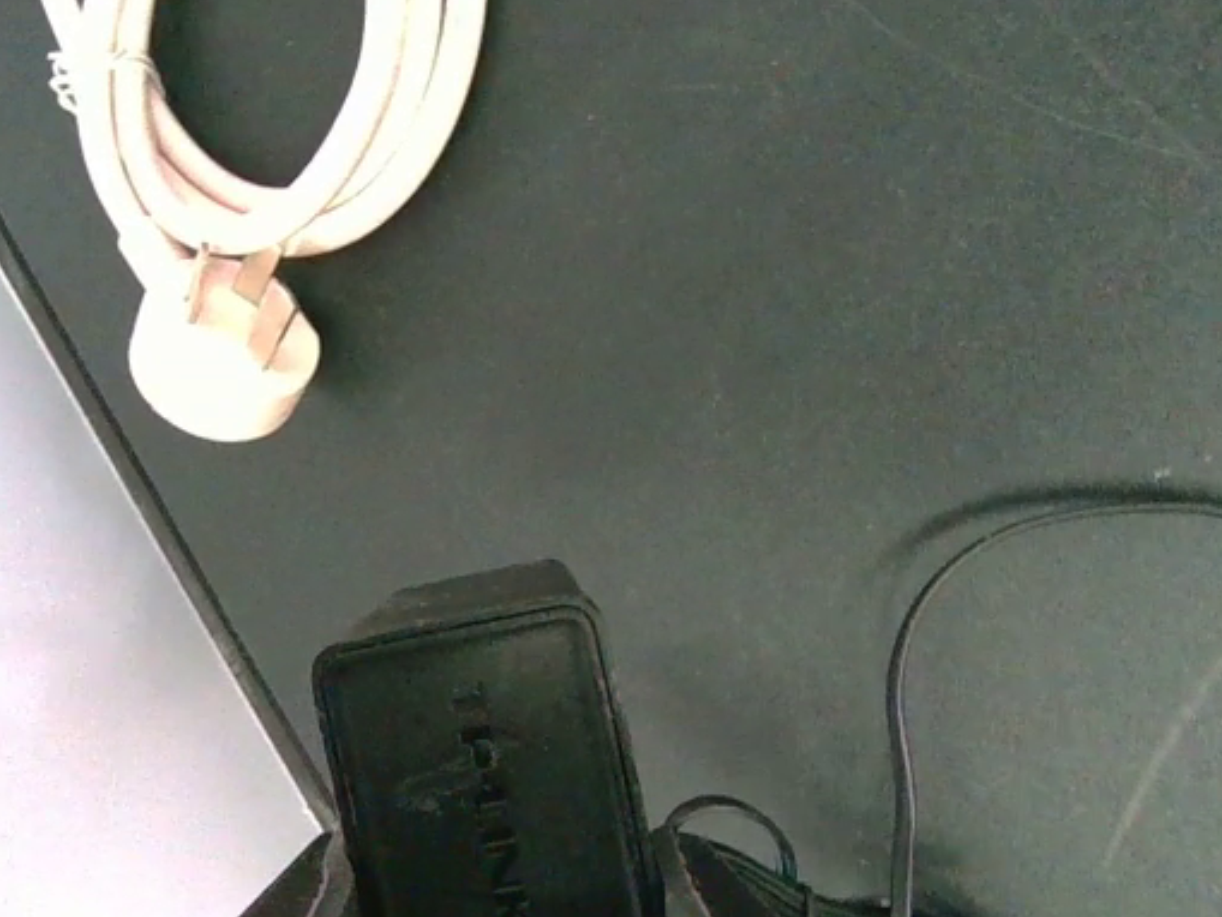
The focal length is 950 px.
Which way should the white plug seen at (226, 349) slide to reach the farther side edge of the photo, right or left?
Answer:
right
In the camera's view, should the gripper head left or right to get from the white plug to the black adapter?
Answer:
right
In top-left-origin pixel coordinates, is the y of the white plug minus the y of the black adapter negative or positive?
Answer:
negative
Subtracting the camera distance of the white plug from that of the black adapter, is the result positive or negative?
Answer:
negative
